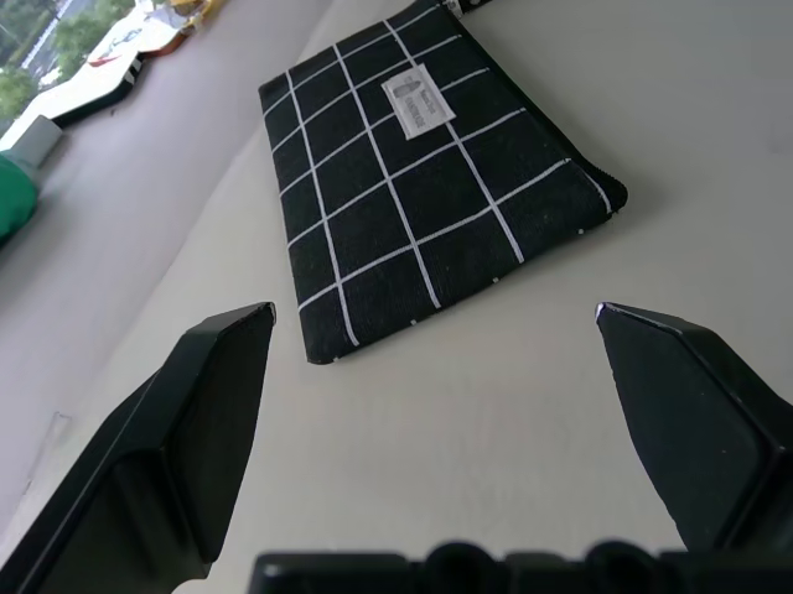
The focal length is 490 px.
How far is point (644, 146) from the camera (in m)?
0.183
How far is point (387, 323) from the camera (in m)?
0.182
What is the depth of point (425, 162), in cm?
21.2
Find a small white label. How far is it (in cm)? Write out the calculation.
Location: (423, 110)
Endpoints: (395, 112), (438, 90)
Size in pixels = √((438 − 395)² + (112 − 90)²) = 48 px
Physical size ≈ 2.3 cm
Depth = focal length × physical size / size in pixels = 490 × 2.3 / 48 = 23.5 cm
